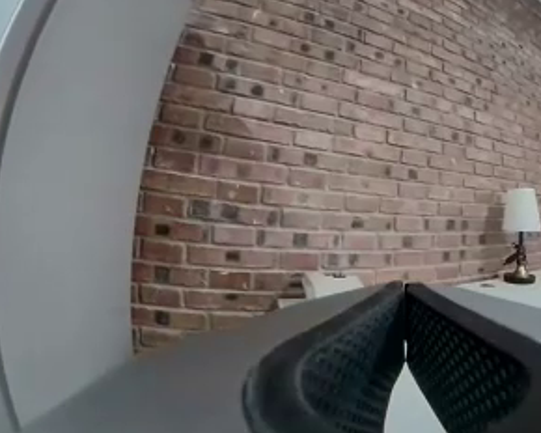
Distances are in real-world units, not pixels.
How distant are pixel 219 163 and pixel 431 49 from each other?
0.89 meters

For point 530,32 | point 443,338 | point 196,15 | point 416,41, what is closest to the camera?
point 443,338

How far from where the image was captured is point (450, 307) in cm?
7.4

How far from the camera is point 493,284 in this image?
2.743ft

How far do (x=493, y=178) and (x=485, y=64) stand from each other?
0.55 metres

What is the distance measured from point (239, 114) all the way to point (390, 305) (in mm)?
776

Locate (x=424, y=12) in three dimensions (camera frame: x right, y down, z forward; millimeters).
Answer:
(556, -826, 824)

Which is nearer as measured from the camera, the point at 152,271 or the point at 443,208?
the point at 152,271

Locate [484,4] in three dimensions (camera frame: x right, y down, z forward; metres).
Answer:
(0.969, -1.050, 0.854)

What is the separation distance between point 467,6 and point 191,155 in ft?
4.37

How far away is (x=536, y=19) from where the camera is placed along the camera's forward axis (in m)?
0.90

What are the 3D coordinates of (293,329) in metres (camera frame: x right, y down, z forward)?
(0.005, 0.031, 0.080)

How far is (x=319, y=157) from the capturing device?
2.694 ft

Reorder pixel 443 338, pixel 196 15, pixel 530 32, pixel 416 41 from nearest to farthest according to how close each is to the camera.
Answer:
1. pixel 443 338
2. pixel 196 15
3. pixel 416 41
4. pixel 530 32

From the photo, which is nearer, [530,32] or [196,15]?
[196,15]

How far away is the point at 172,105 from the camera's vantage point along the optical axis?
771 millimetres

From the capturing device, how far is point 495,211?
0.91 metres

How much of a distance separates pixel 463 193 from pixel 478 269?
1.061 ft

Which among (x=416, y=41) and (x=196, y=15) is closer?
(x=196, y=15)

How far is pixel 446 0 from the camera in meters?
0.83

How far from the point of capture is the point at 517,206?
778 millimetres

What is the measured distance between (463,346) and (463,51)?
51.10 inches

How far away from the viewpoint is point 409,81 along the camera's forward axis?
83.5 centimetres
